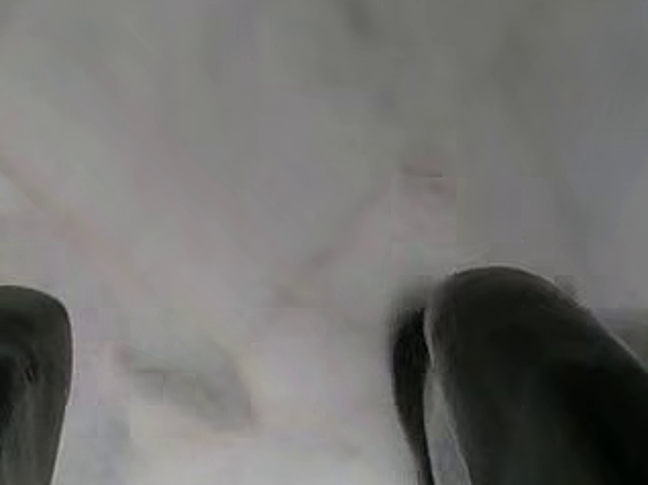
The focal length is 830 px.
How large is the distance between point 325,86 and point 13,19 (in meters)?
0.250

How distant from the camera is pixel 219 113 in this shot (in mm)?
623

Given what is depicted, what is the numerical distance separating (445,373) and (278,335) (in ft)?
1.713

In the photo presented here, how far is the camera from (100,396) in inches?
24.73

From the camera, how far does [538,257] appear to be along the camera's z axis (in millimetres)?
626

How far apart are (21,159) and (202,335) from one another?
0.649ft

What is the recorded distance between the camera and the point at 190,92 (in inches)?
24.52

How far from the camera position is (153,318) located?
62.7 centimetres

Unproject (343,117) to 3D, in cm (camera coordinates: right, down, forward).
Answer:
(1.2, -9.2, 62.3)

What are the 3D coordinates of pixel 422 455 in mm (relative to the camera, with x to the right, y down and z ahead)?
(72, 160, 629)

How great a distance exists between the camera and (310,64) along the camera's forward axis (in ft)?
2.043

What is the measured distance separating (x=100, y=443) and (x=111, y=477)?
0.095 ft

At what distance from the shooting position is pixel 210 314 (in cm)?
62.6

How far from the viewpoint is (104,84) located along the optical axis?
623mm

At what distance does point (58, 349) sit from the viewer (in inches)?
3.48

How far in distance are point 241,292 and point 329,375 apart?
9.1cm

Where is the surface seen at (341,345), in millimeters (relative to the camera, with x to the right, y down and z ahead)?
(11, 78, 626)

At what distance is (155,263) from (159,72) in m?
0.146
